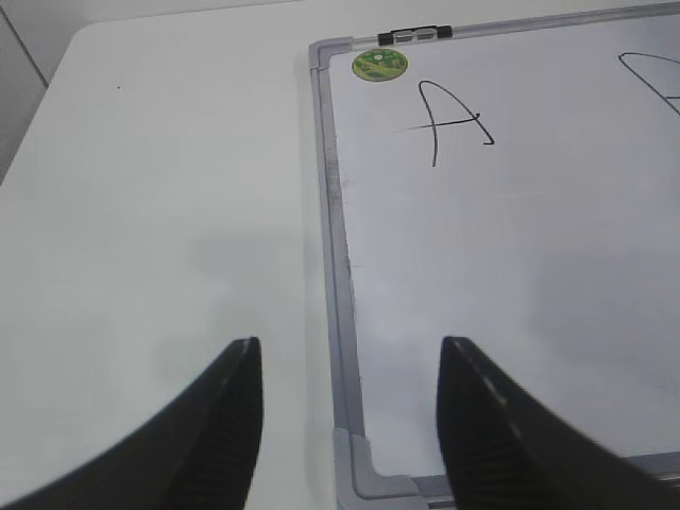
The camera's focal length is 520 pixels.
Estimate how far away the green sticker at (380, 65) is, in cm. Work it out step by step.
Physical size ≈ 5.6 cm
Edges: (353, 65), (407, 65)
Size in the image = 407 − 353 = 54 px
Distance = focal length × physical size ÷ size in the image = 520 × 5.6 ÷ 54 = 53.9 cm
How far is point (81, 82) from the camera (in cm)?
56.2
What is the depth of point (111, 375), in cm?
34.7
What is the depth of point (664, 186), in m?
0.41
